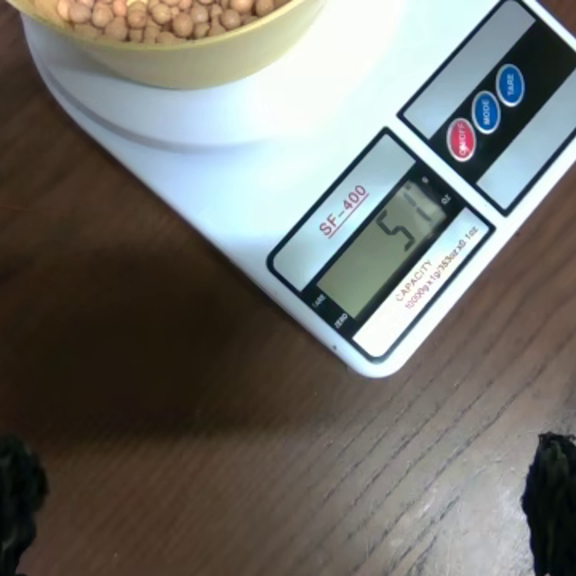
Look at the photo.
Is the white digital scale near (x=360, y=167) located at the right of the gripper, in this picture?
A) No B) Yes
B
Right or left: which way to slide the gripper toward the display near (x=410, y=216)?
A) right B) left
A
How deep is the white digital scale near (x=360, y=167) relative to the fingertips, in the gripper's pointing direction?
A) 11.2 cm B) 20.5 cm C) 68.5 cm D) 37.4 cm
A
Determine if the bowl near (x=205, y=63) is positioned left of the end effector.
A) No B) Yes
B
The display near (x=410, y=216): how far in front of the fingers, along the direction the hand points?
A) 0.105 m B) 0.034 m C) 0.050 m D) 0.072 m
A
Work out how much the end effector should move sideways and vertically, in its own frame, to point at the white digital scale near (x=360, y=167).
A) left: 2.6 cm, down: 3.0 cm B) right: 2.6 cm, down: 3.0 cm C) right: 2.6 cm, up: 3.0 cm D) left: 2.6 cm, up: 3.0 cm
C
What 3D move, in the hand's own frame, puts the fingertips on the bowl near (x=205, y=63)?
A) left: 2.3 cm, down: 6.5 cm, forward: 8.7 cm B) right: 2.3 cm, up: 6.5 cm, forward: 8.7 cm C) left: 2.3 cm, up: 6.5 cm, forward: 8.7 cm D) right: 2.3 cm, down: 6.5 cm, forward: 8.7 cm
C
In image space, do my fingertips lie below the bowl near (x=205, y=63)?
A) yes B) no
A
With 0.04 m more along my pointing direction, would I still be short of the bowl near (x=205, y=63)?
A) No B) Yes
B
